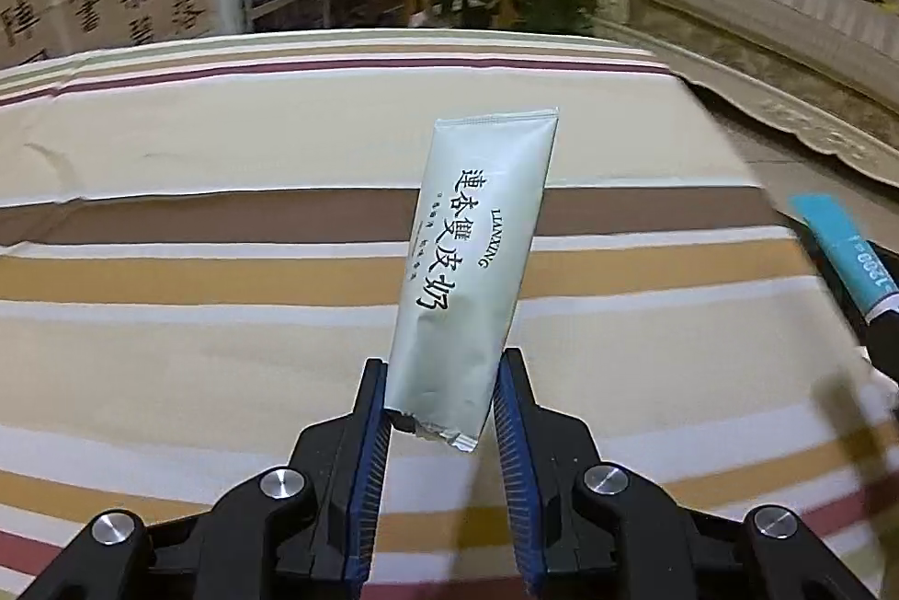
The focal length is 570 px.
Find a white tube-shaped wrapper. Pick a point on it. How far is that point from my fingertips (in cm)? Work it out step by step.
Where the fingertips would meet: pixel (439, 383), depth ≈ 13.1 cm
White tube-shaped wrapper: pixel (482, 188), depth ≈ 12.8 cm
Forward = object depth - fingertip depth = 12.8 - 13.1 = -0.3 cm
Right of the fingertips ≈ 1.0 cm
Down from the fingertips ≈ -4.6 cm
Distance = sqrt(forward^2 + right^2 + down^2) = sqrt((-0.3)^2 + 1.0^2 + (-4.6)^2) = 4.7 cm
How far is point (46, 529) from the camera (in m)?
0.123
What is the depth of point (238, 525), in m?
0.066
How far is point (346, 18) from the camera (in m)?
1.506
